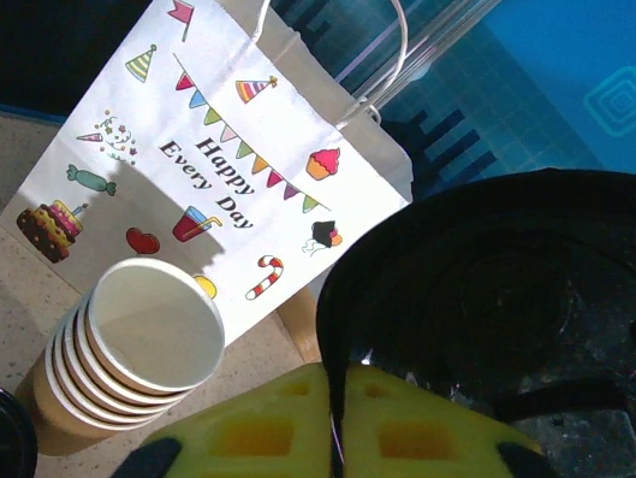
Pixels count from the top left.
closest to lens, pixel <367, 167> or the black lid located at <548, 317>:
The black lid located at <548, 317>
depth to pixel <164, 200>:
35.9 centimetres
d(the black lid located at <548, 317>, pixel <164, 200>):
31.3 centimetres
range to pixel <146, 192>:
35.8 centimetres
